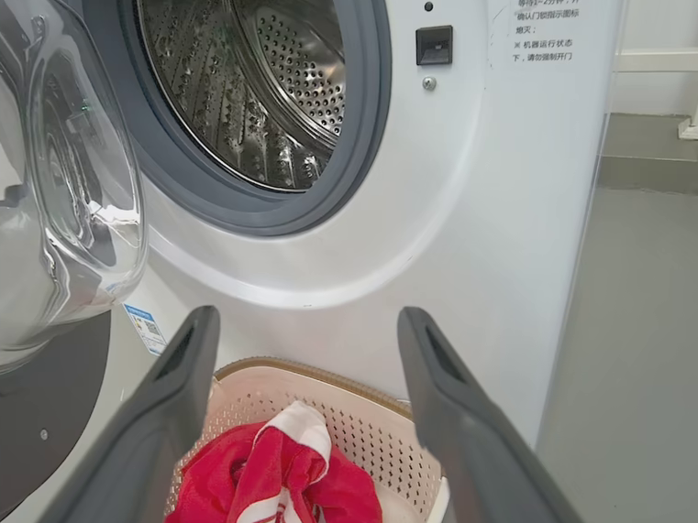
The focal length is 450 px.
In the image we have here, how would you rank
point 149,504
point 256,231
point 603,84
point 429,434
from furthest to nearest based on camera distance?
point 256,231 > point 603,84 > point 429,434 > point 149,504

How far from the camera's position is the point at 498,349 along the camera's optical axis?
0.393 metres

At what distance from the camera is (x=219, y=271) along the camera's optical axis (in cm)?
53.9

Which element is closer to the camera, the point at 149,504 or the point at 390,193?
the point at 149,504

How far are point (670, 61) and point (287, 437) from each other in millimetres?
1133

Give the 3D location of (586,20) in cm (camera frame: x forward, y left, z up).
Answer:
(24.7, -12.0, 12.2)

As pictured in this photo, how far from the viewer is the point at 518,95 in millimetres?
278

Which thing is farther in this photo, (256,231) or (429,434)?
(256,231)

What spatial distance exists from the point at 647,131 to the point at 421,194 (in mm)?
1026

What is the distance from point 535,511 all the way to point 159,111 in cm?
56.5

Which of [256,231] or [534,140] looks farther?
[256,231]

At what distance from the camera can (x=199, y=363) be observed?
0.282ft

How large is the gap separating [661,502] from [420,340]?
586 mm

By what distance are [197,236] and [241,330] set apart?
13.1cm

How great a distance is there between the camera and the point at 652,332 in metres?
0.724

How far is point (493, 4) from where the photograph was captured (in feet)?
0.848

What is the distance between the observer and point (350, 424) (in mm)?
524

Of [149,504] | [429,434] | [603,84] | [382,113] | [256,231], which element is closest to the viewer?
[149,504]

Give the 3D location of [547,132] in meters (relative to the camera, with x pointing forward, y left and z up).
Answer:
(0.284, -0.115, 0.076)

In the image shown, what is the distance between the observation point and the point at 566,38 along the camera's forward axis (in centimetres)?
25.4

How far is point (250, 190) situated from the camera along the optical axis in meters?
0.526

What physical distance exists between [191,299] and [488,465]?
1.820ft

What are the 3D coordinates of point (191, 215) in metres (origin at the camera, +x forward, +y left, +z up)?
(0.509, 0.184, 0.053)
